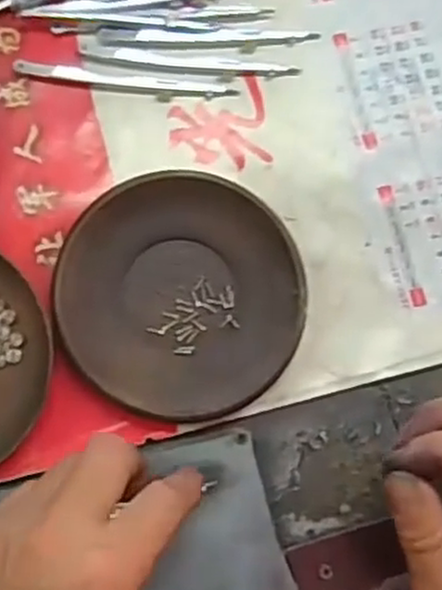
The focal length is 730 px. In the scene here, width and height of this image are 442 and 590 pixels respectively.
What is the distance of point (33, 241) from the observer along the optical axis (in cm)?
34.8

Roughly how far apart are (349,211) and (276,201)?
37mm

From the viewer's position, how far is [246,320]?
346 mm

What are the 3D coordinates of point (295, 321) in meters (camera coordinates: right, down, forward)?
(0.034, 0.012, 0.340)

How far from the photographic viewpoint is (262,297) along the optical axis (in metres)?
0.35

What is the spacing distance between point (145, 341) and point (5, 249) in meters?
0.08

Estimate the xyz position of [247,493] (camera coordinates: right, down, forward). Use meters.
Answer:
(0.012, 0.091, 0.339)

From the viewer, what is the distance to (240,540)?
33.5 cm

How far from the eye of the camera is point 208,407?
331mm

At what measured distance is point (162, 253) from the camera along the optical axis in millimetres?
348

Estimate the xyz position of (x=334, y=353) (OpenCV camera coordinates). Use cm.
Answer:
(5.4, 2.8, 35.3)

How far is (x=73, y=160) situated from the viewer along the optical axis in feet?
1.17

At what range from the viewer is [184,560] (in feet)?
1.09

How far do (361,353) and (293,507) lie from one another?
8.0cm

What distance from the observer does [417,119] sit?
37.5 centimetres

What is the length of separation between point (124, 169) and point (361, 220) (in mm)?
120
